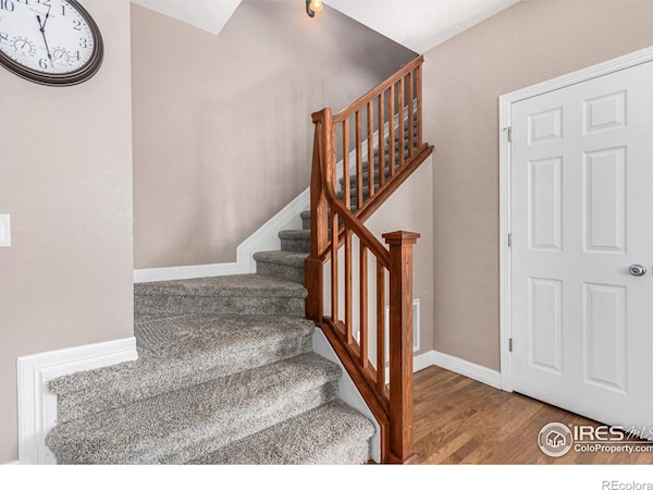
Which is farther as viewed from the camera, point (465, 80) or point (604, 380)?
point (465, 80)

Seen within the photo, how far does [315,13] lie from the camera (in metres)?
3.14

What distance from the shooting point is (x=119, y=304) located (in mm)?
1482

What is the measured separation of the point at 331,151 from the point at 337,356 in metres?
1.22

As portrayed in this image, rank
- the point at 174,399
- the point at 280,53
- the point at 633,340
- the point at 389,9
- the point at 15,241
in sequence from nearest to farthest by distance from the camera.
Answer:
the point at 15,241
the point at 174,399
the point at 633,340
the point at 389,9
the point at 280,53

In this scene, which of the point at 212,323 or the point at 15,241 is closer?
the point at 15,241

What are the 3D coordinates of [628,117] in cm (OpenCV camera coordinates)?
(160, -68, 175)

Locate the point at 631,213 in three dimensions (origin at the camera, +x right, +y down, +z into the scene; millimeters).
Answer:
(1623, -165, 1753)

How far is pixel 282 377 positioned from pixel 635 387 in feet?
6.17

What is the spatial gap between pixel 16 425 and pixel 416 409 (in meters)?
1.97

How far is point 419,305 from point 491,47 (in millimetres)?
1978

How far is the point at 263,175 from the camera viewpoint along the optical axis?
285 cm

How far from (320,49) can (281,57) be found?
0.48 meters

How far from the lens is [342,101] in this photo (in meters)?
3.38

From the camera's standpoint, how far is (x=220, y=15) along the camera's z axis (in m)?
2.35

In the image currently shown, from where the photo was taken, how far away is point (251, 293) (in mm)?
2106

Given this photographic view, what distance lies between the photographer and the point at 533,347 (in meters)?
2.17

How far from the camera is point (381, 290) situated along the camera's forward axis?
1580 millimetres

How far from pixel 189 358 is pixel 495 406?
1.88 m

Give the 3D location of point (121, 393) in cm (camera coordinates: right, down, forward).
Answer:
(-89, 64, 140)

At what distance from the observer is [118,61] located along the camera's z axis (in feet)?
4.77

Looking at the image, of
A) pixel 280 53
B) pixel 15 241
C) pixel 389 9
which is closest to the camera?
pixel 15 241
